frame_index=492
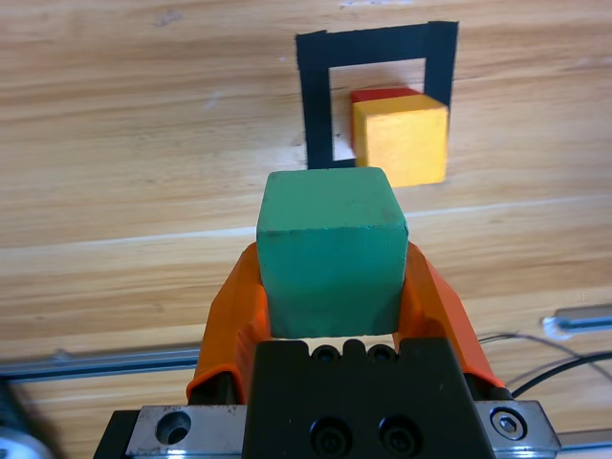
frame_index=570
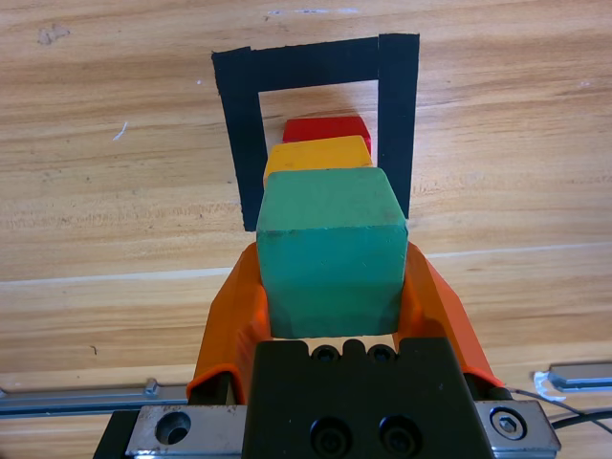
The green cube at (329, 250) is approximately 42 mm in width.
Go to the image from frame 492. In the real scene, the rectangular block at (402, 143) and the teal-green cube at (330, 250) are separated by 103 mm, point to point.
